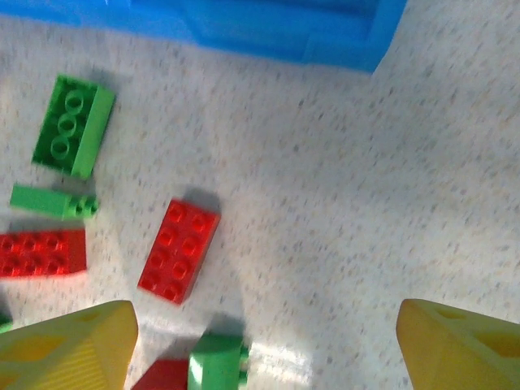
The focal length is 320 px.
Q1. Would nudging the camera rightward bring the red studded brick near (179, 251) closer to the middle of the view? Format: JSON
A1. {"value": "no"}

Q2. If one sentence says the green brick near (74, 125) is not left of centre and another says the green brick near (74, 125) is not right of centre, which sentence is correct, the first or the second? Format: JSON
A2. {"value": "the second"}

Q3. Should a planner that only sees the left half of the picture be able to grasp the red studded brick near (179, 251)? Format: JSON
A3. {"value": "yes"}

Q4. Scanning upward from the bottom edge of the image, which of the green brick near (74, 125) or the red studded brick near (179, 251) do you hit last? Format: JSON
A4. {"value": "the green brick"}

